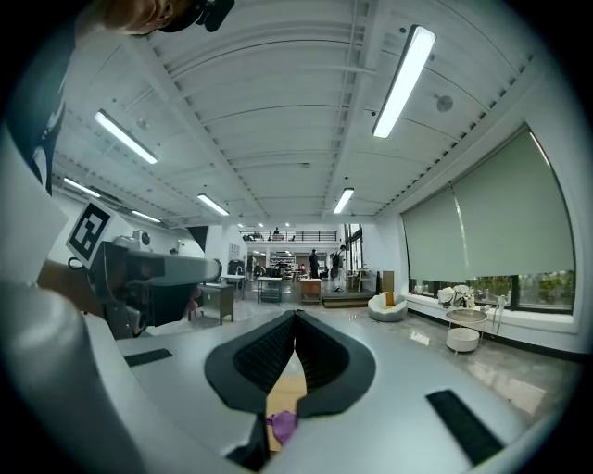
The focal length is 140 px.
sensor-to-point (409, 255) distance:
312 centimeters
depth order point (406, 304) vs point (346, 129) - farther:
Point (406, 304)
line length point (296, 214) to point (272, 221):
83 centimeters
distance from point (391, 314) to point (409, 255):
177 centimeters
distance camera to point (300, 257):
540 centimeters
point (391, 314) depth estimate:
228 centimeters
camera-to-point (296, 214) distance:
464 centimeters
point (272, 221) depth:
471 centimeters
